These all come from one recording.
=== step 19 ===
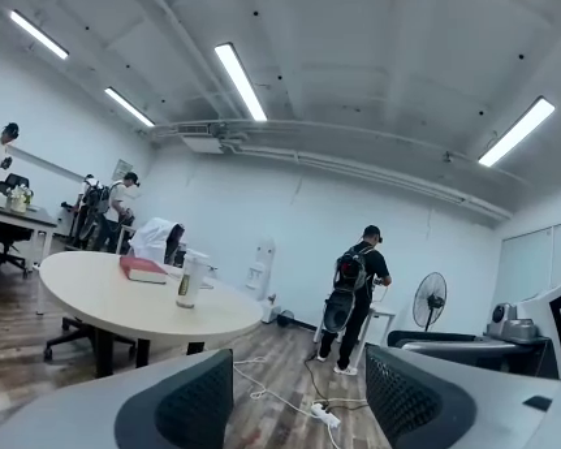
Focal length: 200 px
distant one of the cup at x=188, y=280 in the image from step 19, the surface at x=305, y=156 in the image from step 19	the surface at x=305, y=156 in the image from step 19
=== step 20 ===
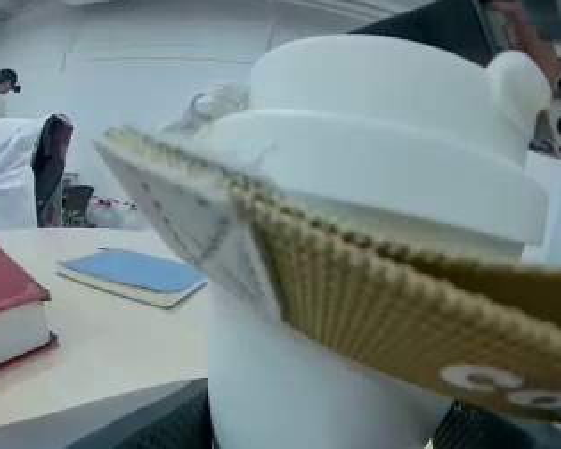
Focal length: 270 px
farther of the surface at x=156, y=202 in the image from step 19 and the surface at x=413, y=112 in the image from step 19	the surface at x=156, y=202 in the image from step 19
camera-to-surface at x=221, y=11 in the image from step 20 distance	2.7m
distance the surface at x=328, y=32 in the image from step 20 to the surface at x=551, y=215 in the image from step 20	3.7m
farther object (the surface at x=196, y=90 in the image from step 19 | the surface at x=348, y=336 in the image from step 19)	the surface at x=196, y=90 in the image from step 19
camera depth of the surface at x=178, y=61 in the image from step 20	2.8m
